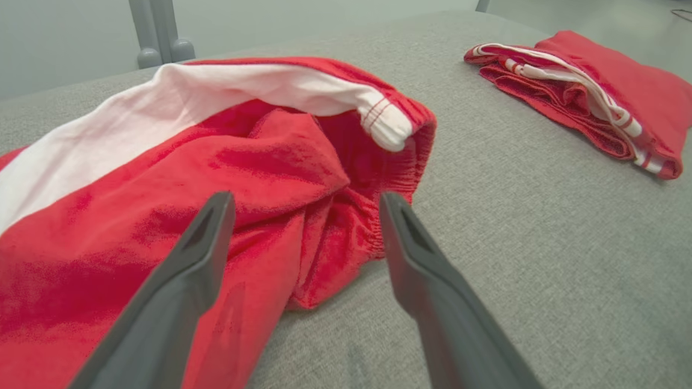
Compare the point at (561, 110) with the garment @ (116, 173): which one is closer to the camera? garment @ (116, 173)
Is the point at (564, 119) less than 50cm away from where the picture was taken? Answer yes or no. yes
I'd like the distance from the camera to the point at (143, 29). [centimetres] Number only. 54.0
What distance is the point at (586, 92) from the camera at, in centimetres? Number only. 29.9
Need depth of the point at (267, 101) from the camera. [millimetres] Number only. 157
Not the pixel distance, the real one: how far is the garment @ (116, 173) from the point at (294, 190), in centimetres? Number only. 7.4
